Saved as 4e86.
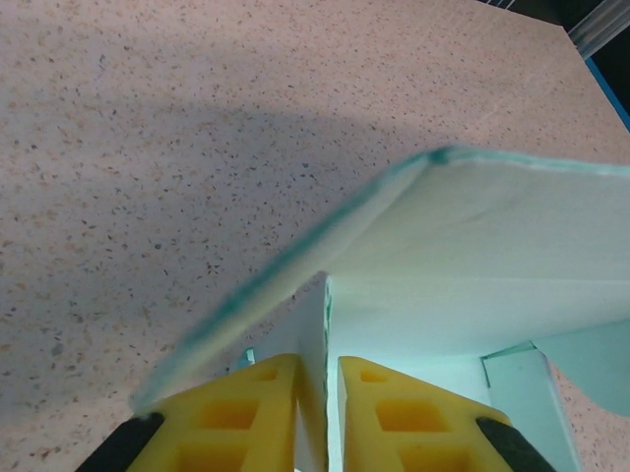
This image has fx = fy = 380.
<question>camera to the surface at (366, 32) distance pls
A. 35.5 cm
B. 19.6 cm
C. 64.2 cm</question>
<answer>A</answer>
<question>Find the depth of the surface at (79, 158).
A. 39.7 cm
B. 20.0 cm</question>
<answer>B</answer>
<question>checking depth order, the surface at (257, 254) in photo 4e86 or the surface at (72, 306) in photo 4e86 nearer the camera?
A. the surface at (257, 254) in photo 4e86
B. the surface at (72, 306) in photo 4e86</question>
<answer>B</answer>
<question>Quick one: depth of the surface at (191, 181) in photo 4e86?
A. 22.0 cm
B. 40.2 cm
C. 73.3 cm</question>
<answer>A</answer>
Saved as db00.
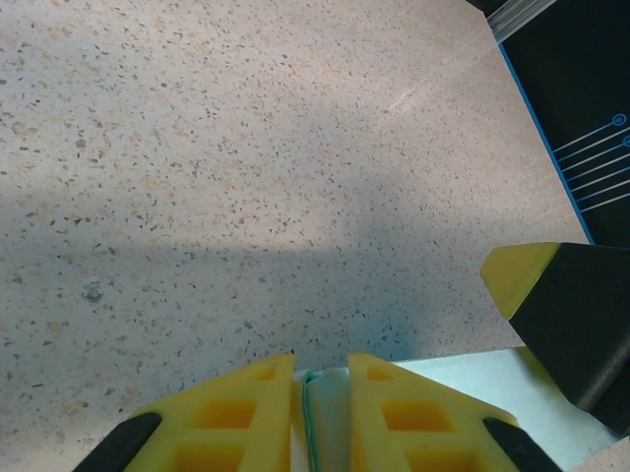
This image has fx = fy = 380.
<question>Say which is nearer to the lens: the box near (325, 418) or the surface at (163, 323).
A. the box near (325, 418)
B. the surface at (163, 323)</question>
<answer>A</answer>
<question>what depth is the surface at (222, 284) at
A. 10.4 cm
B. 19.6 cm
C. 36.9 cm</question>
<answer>B</answer>
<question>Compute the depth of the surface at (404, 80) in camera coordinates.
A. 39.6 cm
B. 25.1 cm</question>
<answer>A</answer>
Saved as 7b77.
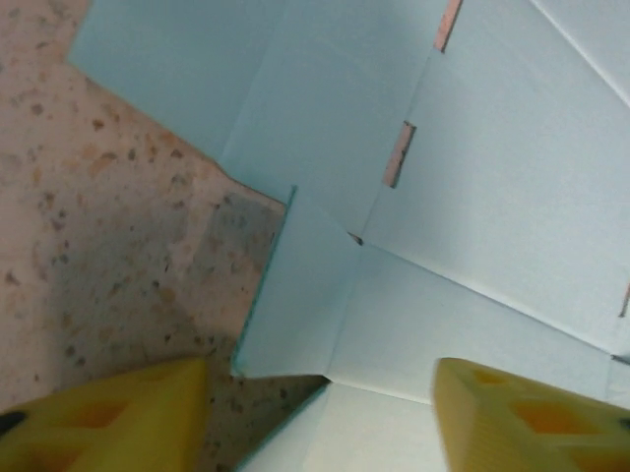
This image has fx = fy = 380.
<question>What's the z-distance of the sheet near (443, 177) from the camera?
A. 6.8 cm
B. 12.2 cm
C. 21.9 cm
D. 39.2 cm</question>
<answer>B</answer>
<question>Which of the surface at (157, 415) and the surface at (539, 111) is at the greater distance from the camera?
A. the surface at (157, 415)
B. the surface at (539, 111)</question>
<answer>B</answer>
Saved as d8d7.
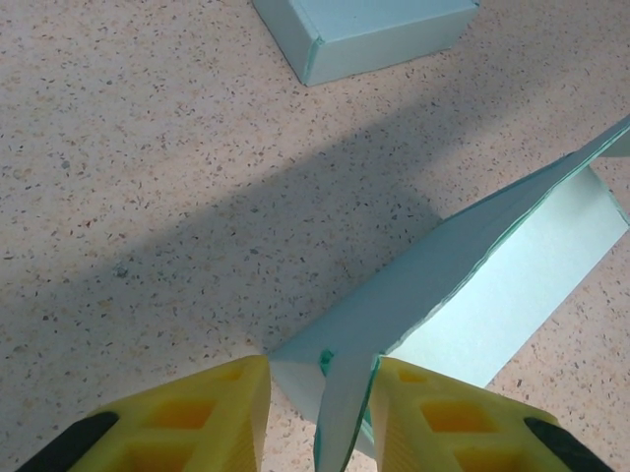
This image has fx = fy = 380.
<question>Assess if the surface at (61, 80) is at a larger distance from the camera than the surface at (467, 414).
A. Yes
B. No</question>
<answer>A</answer>
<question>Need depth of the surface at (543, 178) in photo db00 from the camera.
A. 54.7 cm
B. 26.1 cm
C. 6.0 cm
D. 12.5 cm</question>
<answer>A</answer>
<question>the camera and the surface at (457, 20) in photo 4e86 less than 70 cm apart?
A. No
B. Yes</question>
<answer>B</answer>
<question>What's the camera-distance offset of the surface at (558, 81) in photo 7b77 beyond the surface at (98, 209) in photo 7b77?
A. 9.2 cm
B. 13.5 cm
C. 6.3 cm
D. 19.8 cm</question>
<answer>C</answer>
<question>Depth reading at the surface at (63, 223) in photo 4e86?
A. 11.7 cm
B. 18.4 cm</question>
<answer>B</answer>
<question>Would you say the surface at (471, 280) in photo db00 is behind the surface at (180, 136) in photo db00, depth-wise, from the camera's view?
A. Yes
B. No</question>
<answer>A</answer>
